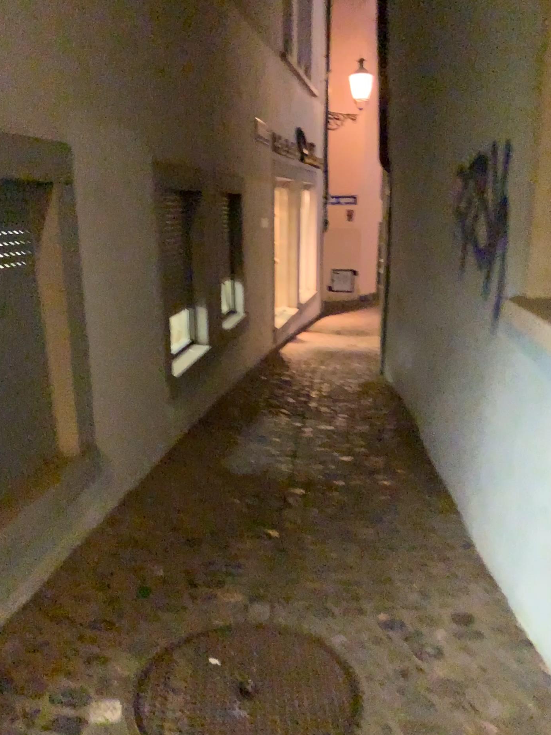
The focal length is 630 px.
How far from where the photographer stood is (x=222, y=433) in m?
4.48

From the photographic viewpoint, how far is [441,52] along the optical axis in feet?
12.5

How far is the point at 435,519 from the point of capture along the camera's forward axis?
313 centimetres

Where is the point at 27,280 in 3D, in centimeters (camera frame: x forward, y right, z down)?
(239, -95, -33)

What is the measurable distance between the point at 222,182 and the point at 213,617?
3497 mm

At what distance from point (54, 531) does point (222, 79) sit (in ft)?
12.0

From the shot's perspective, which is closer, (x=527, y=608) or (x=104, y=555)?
(x=527, y=608)

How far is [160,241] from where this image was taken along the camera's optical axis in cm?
360

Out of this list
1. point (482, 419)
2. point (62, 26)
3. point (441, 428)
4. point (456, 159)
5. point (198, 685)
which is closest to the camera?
point (198, 685)

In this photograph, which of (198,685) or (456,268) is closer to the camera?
(198,685)

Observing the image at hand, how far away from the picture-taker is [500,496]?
8.60ft

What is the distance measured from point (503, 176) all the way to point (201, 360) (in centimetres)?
250

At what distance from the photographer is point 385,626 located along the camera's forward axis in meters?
2.30

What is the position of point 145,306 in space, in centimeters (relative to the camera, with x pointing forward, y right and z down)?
(339, -70, -33)

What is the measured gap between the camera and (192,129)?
13.5 feet

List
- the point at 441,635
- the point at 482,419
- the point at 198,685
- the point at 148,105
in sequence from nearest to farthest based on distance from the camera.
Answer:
the point at 198,685 → the point at 441,635 → the point at 482,419 → the point at 148,105

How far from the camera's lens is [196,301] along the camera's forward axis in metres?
4.34

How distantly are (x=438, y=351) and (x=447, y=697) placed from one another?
2559 millimetres

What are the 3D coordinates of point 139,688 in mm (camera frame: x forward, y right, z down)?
(1970, -424, 1002)

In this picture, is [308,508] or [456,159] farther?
[456,159]

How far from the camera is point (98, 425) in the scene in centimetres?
286

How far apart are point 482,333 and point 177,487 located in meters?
1.81

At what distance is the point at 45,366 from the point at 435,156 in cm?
296
